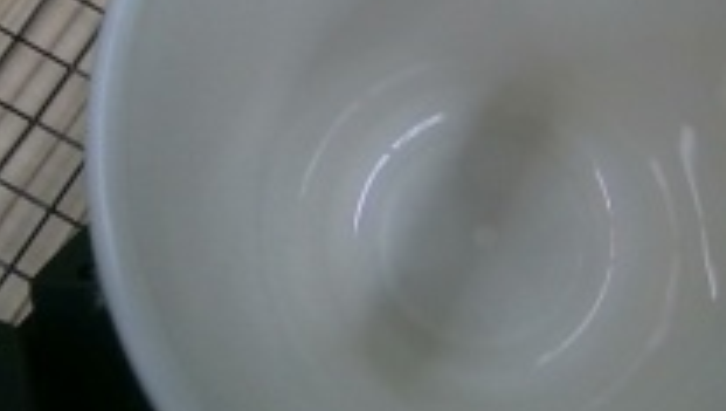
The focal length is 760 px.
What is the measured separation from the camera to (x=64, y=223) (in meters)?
0.16

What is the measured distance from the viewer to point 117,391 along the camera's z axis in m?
0.08

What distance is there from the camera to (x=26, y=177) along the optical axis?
15.9 cm

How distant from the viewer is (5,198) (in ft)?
0.52

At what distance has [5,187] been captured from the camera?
159 millimetres

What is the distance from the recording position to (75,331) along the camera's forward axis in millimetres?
75

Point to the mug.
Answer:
(590,142)
